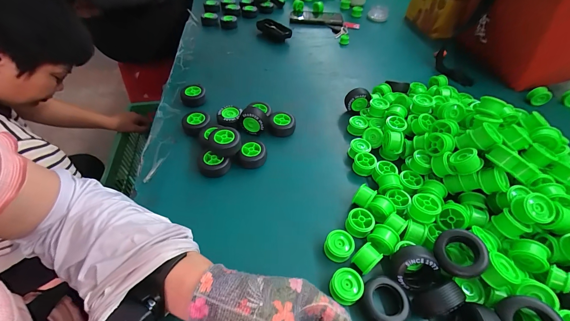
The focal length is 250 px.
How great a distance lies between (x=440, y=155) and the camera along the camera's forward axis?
361mm

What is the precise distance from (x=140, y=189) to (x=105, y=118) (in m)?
0.616

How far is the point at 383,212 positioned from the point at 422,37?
72.7 centimetres

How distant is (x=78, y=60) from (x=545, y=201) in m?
0.827

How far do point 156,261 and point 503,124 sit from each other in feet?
1.619

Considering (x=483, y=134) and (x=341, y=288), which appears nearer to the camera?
(x=341, y=288)

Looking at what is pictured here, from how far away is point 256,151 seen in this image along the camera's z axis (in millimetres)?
402

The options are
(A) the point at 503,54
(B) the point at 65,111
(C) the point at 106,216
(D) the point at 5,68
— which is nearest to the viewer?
(C) the point at 106,216

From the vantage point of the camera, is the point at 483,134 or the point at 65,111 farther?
the point at 65,111

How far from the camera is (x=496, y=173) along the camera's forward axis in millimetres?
323

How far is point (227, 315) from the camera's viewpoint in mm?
195

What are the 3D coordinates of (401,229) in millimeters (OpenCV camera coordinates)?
(145, 86, 315)

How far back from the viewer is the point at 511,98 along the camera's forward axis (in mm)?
583

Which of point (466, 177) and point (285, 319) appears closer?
point (285, 319)

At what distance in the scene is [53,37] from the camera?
0.504 meters

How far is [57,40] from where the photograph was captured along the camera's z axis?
1.674ft

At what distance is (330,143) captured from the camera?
464 millimetres

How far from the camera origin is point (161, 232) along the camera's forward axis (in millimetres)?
258

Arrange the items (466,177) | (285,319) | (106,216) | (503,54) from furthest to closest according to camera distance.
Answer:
(503,54) → (466,177) → (106,216) → (285,319)

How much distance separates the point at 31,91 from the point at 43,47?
0.090 m

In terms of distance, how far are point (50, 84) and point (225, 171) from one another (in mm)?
454

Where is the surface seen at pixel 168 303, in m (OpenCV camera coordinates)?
(-0.105, 0.129, 0.230)

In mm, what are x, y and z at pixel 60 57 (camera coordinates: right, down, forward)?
(-460, -210, 521)
